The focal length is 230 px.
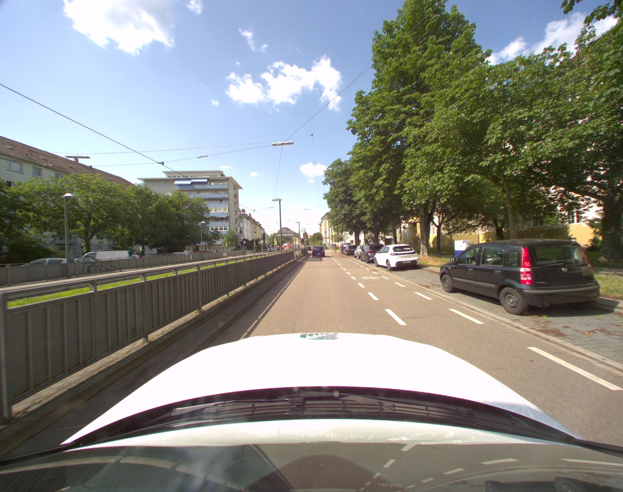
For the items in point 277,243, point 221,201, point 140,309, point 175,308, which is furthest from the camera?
point 221,201

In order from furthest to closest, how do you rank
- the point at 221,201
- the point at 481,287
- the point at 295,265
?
the point at 221,201, the point at 295,265, the point at 481,287

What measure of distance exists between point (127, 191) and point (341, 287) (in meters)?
36.7

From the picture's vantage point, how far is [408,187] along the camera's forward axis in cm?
986

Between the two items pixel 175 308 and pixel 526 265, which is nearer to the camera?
pixel 175 308

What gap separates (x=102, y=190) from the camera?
81.8 feet

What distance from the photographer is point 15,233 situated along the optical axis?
18.6m

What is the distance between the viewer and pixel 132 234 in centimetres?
3267

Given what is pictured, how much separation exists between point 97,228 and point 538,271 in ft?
122

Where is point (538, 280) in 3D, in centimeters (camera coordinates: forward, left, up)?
(452, -432, -69)

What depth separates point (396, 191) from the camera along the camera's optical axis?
15731mm

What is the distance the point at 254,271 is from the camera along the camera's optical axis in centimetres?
849

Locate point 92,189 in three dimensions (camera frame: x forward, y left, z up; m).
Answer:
(26.66, 25.53, 6.24)

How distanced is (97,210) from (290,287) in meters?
28.5

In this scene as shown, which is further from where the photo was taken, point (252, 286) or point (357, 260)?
point (357, 260)

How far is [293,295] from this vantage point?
23.9 feet

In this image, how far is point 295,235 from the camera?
23189 mm

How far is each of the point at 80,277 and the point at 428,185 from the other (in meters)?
19.0

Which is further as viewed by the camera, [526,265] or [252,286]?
[252,286]

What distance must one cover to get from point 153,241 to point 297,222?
2240cm

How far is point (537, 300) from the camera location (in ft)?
14.6

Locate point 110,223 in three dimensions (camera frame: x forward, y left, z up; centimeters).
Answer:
(2570, 2263, 231)

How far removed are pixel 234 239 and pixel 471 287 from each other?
55.8 metres
